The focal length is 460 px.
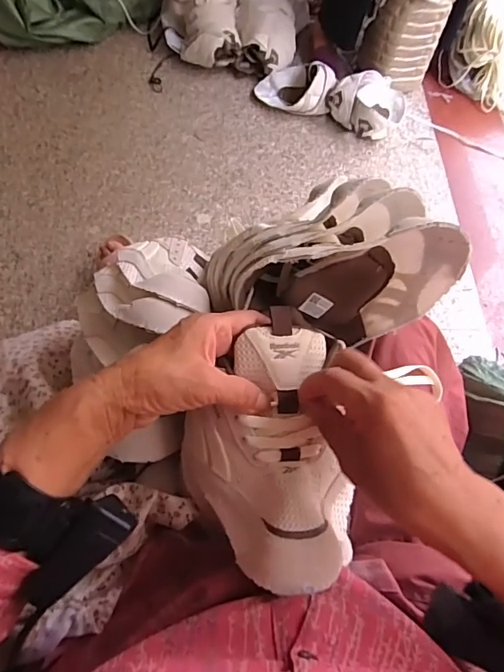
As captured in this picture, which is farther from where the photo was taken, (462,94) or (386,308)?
(462,94)

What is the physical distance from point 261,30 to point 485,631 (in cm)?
144.5

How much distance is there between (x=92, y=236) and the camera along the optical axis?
1036mm

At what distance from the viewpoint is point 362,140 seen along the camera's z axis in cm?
123.3

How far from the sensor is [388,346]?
0.454 m

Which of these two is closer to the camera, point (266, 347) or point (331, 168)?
point (266, 347)

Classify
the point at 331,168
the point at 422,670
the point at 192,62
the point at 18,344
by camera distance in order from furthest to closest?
the point at 192,62
the point at 331,168
the point at 18,344
the point at 422,670

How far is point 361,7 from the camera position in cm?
122.0

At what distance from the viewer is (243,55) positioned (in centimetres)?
129.3

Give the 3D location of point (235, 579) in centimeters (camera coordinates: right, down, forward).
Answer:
(-1.1, 16.9, 32.6)

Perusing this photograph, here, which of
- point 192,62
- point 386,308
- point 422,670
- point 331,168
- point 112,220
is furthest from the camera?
point 192,62

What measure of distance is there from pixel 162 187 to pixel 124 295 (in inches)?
29.30

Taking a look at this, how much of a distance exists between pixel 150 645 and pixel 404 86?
4.836ft

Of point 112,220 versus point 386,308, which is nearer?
point 386,308

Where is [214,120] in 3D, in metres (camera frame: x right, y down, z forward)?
(-0.102, -0.594, 1.235)

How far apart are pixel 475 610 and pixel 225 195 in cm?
100.2

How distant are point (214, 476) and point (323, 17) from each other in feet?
4.675

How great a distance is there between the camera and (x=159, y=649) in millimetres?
280

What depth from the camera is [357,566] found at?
36.7 cm

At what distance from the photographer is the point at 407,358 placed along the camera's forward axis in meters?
0.453

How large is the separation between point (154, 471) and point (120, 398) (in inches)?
5.94

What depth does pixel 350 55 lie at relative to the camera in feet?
4.498

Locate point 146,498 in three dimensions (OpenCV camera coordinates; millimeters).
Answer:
(-84, 130, 376)
